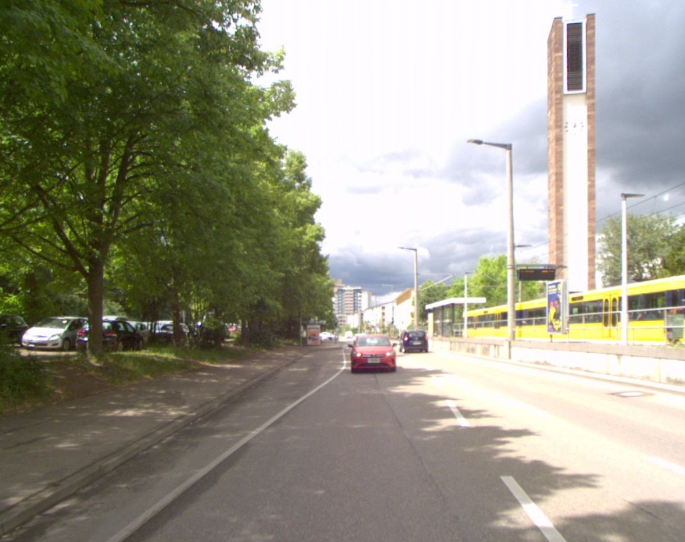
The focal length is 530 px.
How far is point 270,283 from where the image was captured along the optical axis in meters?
23.9

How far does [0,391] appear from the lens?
32.9 feet

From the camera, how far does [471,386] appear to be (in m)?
14.3

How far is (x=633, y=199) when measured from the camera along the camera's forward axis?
45.4 feet

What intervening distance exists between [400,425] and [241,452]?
9.53 ft

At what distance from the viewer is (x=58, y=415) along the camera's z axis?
32.3 ft

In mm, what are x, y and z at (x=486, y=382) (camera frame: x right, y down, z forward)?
(4262, 3308, 15116)

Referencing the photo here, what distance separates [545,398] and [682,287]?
1199cm

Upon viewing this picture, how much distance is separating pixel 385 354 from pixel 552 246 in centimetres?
4665

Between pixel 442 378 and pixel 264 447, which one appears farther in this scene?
pixel 442 378

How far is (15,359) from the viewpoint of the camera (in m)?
10.8

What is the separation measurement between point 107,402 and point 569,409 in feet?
31.9

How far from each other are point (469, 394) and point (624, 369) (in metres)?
4.23

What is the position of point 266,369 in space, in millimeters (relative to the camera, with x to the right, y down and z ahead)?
(-3195, 4210, 22040)

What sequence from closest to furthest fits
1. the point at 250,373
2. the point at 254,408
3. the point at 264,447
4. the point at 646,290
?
the point at 264,447 → the point at 254,408 → the point at 250,373 → the point at 646,290

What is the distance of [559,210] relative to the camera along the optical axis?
190ft

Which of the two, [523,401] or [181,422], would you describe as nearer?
[181,422]

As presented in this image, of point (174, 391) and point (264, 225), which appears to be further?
point (264, 225)

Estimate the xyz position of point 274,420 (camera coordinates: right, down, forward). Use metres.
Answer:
(-1.31, 2.93, 10.11)

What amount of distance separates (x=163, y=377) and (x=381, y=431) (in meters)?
10.3

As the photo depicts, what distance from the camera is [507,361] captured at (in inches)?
857

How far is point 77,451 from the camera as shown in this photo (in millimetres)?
7071

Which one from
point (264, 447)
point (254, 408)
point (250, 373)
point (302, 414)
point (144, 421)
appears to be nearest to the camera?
point (264, 447)
